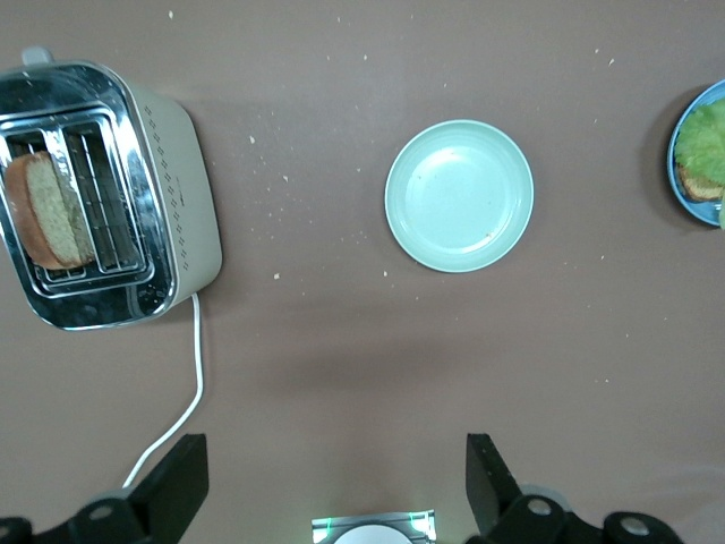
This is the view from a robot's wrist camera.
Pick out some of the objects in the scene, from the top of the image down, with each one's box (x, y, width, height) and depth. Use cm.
1. white and chrome toaster: [0, 48, 222, 282], 40.2 cm
2. green lettuce leaf: [674, 99, 51, 87], 57.1 cm
3. blue plate: [385, 120, 149, 152], 59.2 cm
4. bread slice: [3, 152, 92, 118], 37.6 cm
5. bread slice: [677, 164, 48, 38], 58.9 cm

